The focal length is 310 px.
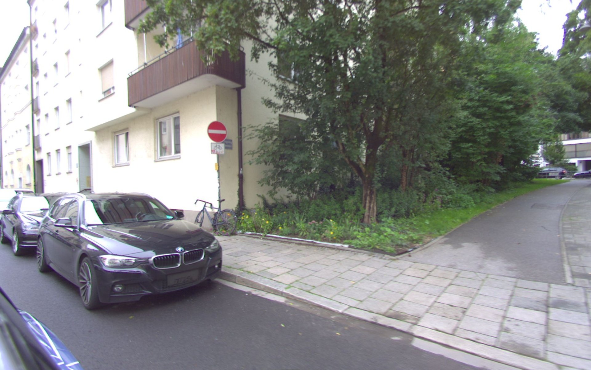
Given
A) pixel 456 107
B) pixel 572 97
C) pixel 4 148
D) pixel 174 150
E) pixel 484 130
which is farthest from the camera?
pixel 4 148

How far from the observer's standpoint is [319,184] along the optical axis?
27.5 ft

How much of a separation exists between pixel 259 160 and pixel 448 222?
5977 mm

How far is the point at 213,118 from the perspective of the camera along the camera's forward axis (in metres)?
8.96

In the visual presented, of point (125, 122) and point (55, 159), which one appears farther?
point (55, 159)

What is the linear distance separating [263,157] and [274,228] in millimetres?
2000

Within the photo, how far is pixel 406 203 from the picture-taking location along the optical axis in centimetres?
928

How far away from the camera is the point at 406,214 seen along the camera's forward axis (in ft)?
28.6

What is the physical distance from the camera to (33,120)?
2399 centimetres

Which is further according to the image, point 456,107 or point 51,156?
point 51,156

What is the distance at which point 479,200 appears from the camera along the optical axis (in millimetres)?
12517

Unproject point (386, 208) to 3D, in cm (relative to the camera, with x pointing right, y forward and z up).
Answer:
(255, 824, -65)

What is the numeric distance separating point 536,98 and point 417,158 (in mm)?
5362

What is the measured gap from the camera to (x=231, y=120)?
9211 mm

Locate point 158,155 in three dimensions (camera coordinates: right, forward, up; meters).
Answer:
(-4.96, 11.48, 1.03)

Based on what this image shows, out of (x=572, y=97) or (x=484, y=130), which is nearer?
(x=484, y=130)

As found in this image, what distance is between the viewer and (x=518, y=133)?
11.8 m

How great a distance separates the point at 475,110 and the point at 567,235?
6.85 meters

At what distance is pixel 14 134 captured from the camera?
97.7ft

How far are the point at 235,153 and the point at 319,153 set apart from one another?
2541 millimetres

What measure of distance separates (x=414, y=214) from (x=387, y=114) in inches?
134

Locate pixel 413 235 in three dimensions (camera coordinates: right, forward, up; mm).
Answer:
(2896, 7280, -1180)

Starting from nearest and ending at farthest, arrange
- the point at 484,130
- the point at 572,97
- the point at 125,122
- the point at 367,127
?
the point at 367,127 < the point at 484,130 < the point at 125,122 < the point at 572,97
